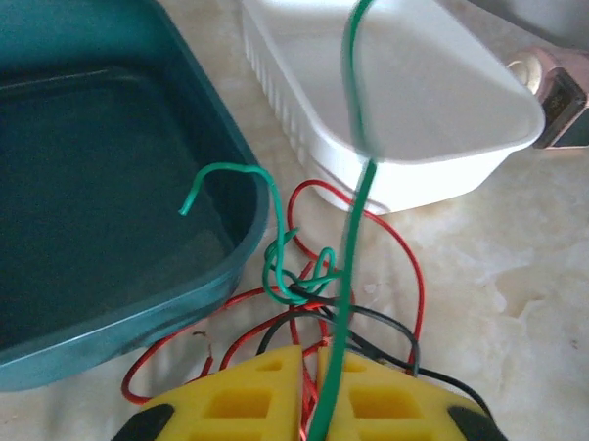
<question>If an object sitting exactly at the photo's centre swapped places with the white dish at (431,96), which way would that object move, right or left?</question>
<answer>Right.</answer>
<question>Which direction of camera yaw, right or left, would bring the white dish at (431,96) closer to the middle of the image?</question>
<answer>Right.</answer>
